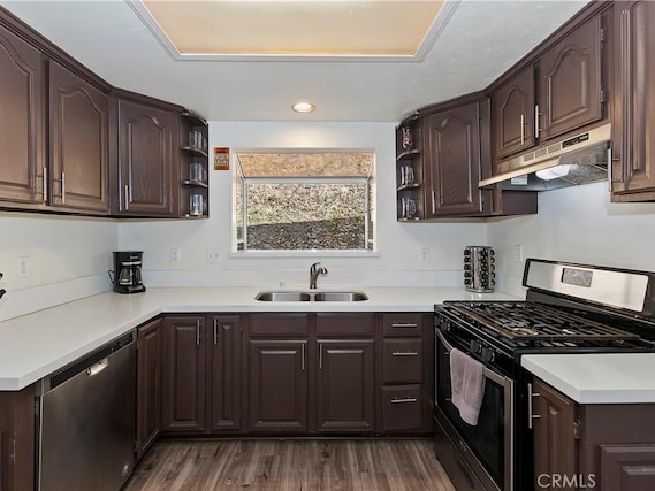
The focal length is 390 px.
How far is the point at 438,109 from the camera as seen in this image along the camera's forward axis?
2.56 m

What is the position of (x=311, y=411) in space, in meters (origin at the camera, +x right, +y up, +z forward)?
(-0.10, -1.01, 2.36)

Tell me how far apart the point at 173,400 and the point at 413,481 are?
145 cm

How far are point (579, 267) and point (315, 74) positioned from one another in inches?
65.9

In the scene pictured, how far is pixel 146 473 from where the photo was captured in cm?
211

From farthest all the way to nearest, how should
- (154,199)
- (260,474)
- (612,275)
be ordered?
(154,199)
(260,474)
(612,275)

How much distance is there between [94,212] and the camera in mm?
2172

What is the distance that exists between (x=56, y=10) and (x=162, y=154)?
109cm

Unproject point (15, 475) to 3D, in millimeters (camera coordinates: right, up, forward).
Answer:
(-973, -718, 1199)

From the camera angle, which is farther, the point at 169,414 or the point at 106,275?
the point at 106,275

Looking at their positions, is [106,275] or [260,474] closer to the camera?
[260,474]

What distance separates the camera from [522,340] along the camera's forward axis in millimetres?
1473

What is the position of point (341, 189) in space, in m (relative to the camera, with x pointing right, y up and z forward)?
(0.11, 0.47, 3.22)

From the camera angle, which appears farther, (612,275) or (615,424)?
(612,275)

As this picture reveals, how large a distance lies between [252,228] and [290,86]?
4.13ft

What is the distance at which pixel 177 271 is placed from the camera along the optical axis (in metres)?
3.00

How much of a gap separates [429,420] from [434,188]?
1468 millimetres

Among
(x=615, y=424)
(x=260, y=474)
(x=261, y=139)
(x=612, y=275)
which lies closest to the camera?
(x=615, y=424)

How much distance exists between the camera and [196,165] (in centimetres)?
284

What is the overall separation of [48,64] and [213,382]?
6.06ft

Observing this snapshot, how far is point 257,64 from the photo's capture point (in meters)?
1.98

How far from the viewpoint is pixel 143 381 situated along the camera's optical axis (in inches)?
82.0

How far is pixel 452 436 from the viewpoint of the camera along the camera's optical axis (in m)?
1.97
